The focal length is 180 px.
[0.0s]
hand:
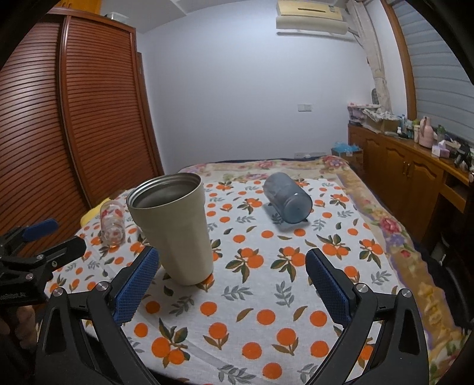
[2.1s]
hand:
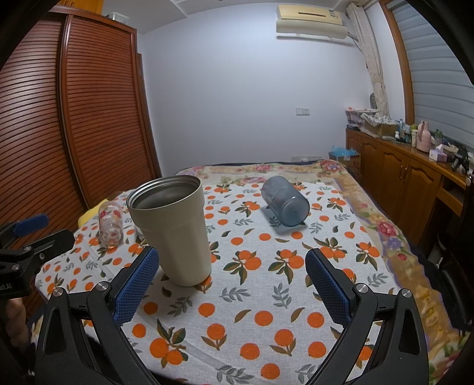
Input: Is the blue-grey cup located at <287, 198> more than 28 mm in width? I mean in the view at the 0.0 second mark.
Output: Yep
